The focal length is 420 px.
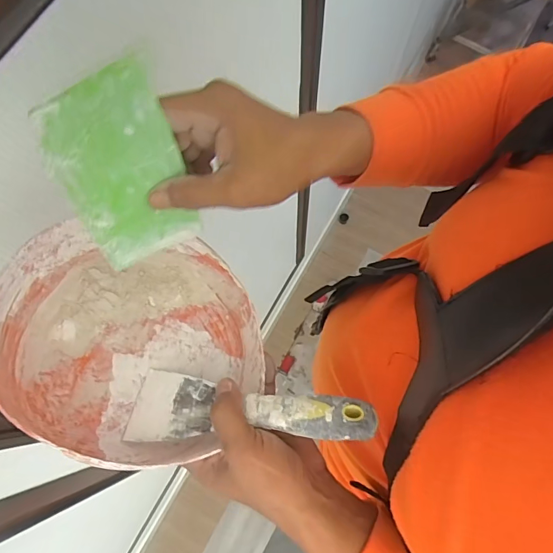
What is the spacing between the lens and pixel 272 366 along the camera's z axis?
1.159 feet

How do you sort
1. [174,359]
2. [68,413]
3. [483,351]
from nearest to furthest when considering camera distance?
[483,351], [68,413], [174,359]

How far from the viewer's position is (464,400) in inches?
8.81

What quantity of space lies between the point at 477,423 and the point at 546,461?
0.037m

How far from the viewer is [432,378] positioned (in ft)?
0.860

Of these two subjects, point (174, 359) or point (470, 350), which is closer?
point (470, 350)

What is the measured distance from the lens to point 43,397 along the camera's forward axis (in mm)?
323

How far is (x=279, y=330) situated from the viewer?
2557 mm

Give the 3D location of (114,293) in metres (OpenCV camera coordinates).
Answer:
(-0.149, 0.015, 0.382)

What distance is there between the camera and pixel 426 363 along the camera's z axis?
276mm

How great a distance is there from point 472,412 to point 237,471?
0.547ft

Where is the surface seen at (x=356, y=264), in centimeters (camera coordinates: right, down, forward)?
(51.0, -7.6, 264.9)

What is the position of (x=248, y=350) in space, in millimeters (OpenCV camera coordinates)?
(-25, 67, 378)

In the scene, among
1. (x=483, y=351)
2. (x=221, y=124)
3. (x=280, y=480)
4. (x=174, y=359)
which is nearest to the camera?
(x=483, y=351)

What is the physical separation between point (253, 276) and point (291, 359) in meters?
1.401

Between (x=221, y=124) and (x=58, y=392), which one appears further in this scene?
(x=58, y=392)

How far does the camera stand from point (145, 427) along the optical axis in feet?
1.068

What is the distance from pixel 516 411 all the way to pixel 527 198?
0.383ft

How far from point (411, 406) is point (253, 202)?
0.575 feet

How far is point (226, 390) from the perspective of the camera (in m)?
0.317

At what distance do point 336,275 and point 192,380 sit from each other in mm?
2257

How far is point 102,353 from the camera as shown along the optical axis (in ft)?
1.169

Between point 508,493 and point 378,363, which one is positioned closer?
point 508,493
